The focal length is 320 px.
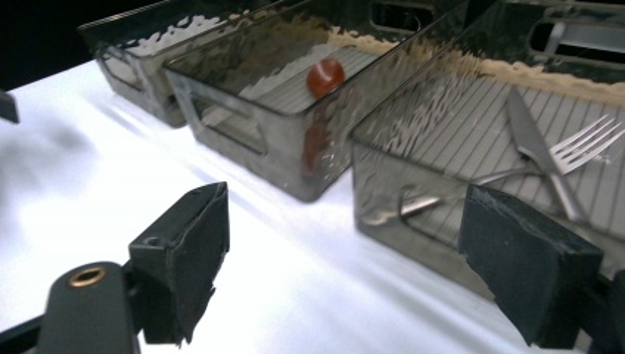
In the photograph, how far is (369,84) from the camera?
0.227m

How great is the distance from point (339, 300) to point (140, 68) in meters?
0.262

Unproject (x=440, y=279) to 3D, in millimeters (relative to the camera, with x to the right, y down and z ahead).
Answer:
(72, 58, 181)

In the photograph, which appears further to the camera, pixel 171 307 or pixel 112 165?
pixel 112 165

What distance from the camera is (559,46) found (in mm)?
295

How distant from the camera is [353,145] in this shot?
166 millimetres

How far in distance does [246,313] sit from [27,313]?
0.140 metres

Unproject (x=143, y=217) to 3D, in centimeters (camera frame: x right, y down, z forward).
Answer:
(-12.8, 3.1, 24.3)

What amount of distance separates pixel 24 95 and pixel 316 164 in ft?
1.505

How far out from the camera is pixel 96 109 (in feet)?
1.242

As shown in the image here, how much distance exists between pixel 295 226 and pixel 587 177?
0.690ft

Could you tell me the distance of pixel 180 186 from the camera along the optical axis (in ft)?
0.867

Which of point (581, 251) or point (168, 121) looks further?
point (168, 121)

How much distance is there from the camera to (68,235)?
0.239m

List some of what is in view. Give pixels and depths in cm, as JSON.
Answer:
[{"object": "fork", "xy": [582, 148], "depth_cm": 24.7}, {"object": "spoon", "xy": [422, 205], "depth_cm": 15.9}]

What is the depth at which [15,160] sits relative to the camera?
0.320 m

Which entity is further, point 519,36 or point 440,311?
point 519,36

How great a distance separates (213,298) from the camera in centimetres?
19.0
